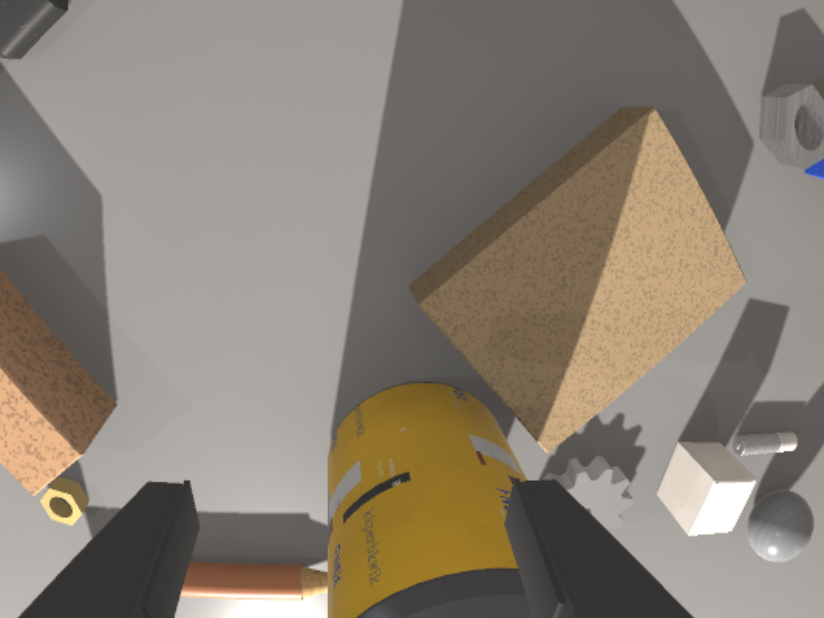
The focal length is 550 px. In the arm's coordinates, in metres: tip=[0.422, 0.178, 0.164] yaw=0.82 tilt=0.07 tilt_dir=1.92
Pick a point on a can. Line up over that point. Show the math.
Can: at (427, 566)
Going straight down, the gripper lands at: (341, 313)
Gap right in the image ~ 0.017 m
Gap up in the image ~ -0.029 m
Image right, in the arm's axes = (cos(yaw), sin(yaw)) = (cos(0.82), sin(0.82)) = (0.682, 0.731)
Image up, in the arm's axes = (-sin(yaw), cos(yaw)) = (-0.731, 0.682)
Move = gap right * image right + gap up * image up = 0.017 * (0.682, 0.731) + (-0.029) * (-0.731, 0.682) = (0.033, -0.007) m
New position = tip + move = (0.422, 0.178) + (0.033, -0.007) = (0.455, 0.171) m
Distance to move = sqrt(0.033**2 + (-0.007)**2) = 0.034 m
Lined up before the move (within 0.02 m)? 0.034 >= 0.02, so no
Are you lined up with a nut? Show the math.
Nut: at (59, 505)
Going straight down, the gripper lands at: (341, 313)
Gap right in the image ~ -0.137 m
Gap up in the image ~ -0.089 m
Image right, in the arm's axes = (cos(yaw), sin(yaw)) = (cos(0.82), sin(0.82)) = (0.682, 0.731)
Image up, in the arm's axes = (-sin(yaw), cos(yaw)) = (-0.731, 0.682)
Move = gap right * image right + gap up * image up = -0.137 * (0.682, 0.731) + (-0.089) * (-0.731, 0.682) = (-0.028, -0.161) m
New position = tip + move = (0.422, 0.178) + (-0.028, -0.161) = (0.394, 0.017) m
Distance to move = sqrt((-0.028)**2 + (-0.161)**2) = 0.163 m
Lined up (within 0.02 m)? 0.163 >= 0.02, so no
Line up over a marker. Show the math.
Marker: at (252, 581)
Going straight down, the gripper lands at: (341, 313)
Gap right in the image ~ -0.044 m
Gap up in the image ~ -0.122 m
Image right, in the arm's axes = (cos(yaw), sin(yaw)) = (cos(0.82), sin(0.82)) = (0.682, 0.731)
Image up, in the arm's axes = (-sin(yaw), cos(yaw)) = (-0.731, 0.682)
Move = gap right * image right + gap up * image up = -0.044 * (0.682, 0.731) + (-0.122) * (-0.731, 0.682) = (0.059, -0.115) m
New position = tip + move = (0.422, 0.178) + (0.059, -0.115) = (0.481, 0.063) m
Distance to move = sqrt(0.059**2 + (-0.115)**2) = 0.129 m
Lined up before the move (within 0.02 m)? 0.129 >= 0.02, so no
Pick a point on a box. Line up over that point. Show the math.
Box: at (585, 277)
Going straight down, the gripper lands at: (341, 313)
Gap right in the image ~ 0.081 m
Gap up in the image ~ 0.021 m
Image right, in the arm's axes = (cos(yaw), sin(yaw)) = (cos(0.82), sin(0.82)) = (0.682, 0.731)
Image up, in the arm's axes = (-sin(yaw), cos(yaw)) = (-0.731, 0.682)
Move = gap right * image right + gap up * image up = 0.081 * (0.682, 0.731) + 0.021 * (-0.731, 0.682) = (0.040, 0.074) m
New position = tip + move = (0.422, 0.178) + (0.040, 0.074) = (0.462, 0.252) m
Distance to move = sqrt(0.040**2 + 0.074**2) = 0.084 m
Lined up before the move (within 0.02 m)? 0.084 >= 0.02, so no
